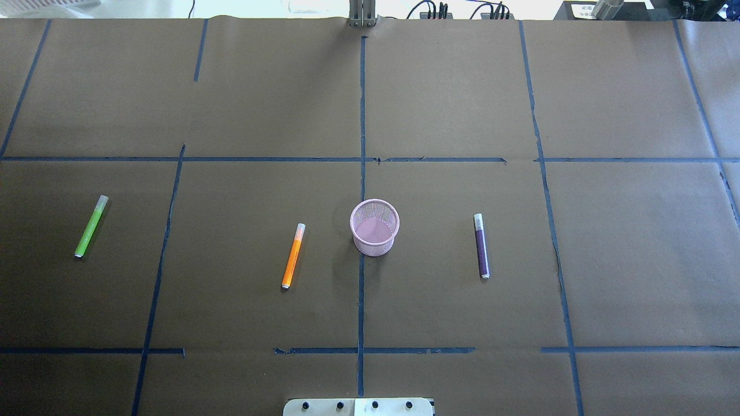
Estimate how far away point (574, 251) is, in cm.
82.7
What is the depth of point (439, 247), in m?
0.828
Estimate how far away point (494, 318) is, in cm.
78.3
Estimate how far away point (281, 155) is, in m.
0.901
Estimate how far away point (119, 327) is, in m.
0.765
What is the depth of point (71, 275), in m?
0.800
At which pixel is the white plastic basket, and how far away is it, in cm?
(23, 5), 112.9 cm
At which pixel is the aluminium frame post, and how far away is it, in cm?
(362, 13), 98.8 cm
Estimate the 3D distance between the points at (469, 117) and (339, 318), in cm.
54.1
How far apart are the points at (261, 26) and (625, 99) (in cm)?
91.3
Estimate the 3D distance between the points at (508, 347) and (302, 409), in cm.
39.4
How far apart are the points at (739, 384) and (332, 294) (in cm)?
77.0
